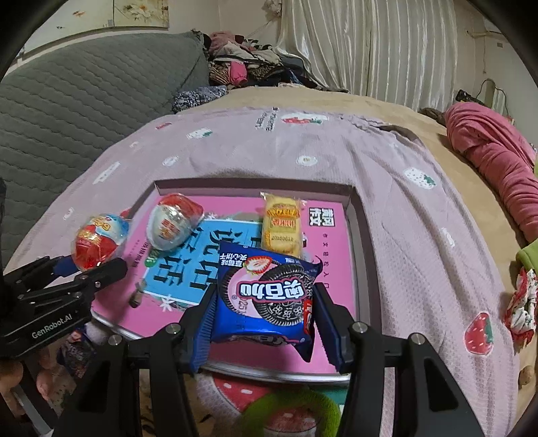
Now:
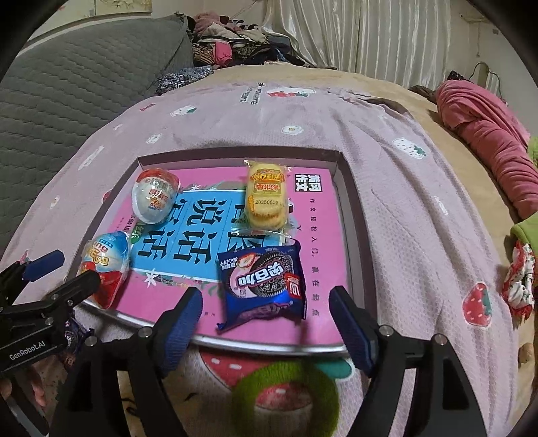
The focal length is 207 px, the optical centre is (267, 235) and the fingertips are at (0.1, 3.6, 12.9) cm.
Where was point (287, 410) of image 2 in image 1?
[293, 432]
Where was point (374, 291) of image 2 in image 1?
[380, 324]
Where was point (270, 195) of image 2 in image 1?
[286, 231]
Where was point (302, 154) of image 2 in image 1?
[317, 187]
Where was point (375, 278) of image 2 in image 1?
[381, 313]
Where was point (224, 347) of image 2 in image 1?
[235, 373]
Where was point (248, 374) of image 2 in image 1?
[258, 399]
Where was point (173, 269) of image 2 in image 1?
[189, 297]
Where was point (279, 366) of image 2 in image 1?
[288, 392]
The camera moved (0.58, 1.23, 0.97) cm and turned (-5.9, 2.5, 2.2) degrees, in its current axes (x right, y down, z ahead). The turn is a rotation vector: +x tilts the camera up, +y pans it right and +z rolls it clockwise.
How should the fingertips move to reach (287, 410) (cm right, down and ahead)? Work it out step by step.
In image 1: (293, 432)
Lens distortion: too large to triangulate
Depth ≈ 10.8 cm
Right of the camera ≈ 1.5 cm
Down from the camera ≈ 12.6 cm
From the fingertips = (right, down, depth) − fingertips = (1.5, 12.6, 10.8) − (0.1, 3.6, 12.9) = (1.4, 9.0, -2.1) cm
Between the fingers? no
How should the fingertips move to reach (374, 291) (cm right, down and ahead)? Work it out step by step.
In image 1: (380, 324)
Lens distortion: too large to triangulate
Depth ≈ 13.4 cm
Right of the camera ≈ 7.9 cm
Down from the camera ≈ 4.2 cm
From the fingertips = (right, down, depth) − fingertips = (7.9, 4.2, 13.4) − (0.1, 3.6, 12.9) = (7.8, 0.6, 0.5) cm
Between the fingers? no
